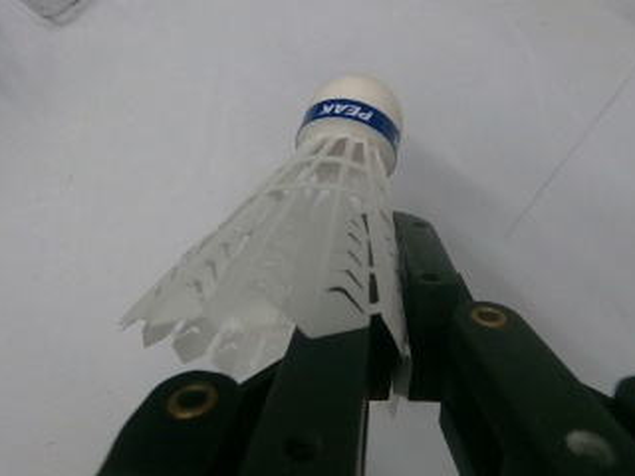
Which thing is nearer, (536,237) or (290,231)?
(290,231)

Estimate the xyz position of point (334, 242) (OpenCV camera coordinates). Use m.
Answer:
(0.003, 0.001, 0.079)

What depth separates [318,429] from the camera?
1.99 inches

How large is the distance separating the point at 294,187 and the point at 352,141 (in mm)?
15

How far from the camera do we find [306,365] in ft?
0.204

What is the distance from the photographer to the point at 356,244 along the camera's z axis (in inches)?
3.14

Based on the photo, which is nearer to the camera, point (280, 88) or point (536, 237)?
point (536, 237)

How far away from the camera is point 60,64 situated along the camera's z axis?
0.210m

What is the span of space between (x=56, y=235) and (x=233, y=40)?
11.0 cm

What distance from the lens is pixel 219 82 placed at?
0.189 meters

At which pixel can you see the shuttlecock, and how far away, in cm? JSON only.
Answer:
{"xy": [316, 246], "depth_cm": 7.8}

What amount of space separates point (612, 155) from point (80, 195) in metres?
0.204

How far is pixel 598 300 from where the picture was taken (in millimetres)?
130

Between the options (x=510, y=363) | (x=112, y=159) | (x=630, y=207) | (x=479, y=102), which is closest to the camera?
(x=510, y=363)

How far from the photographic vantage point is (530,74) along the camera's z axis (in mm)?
163

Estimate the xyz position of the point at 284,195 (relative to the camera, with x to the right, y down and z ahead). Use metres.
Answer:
(-0.006, -0.008, 0.084)

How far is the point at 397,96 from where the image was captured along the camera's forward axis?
17.0 centimetres

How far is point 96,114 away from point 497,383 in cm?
19.8
